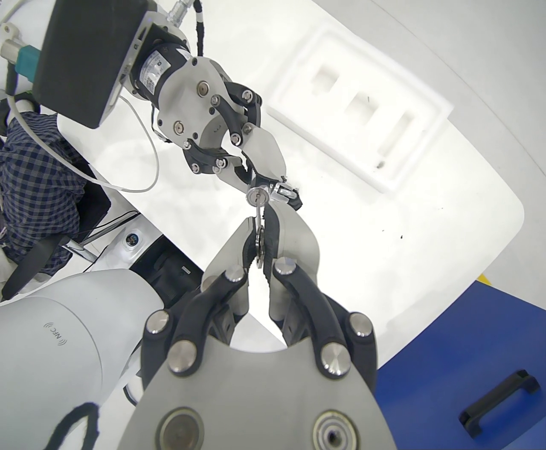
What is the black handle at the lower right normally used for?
It is normally gripped to pull something open.
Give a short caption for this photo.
Two robot grippers meeting over a table
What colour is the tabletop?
White
Next: point (142, 283) or the white foam tray at (362, 115), which is closer to the camera? Return JSON.
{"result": "white foam tray at (362, 115)"}
